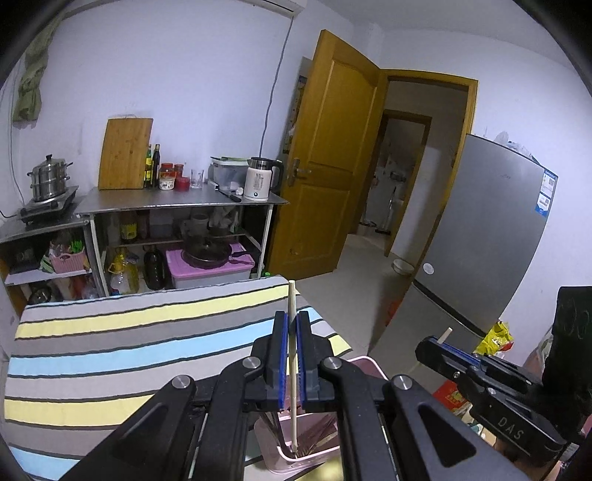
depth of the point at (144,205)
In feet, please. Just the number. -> 2.9
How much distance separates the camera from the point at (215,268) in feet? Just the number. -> 4.2
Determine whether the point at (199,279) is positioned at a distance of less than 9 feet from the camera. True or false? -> True
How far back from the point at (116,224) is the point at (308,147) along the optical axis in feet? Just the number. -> 1.0
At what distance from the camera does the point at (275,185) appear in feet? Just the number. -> 4.2
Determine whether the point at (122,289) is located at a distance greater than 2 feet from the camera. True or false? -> True
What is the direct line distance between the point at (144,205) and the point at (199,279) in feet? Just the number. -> 1.7
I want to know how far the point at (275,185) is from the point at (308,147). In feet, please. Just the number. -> 1.2
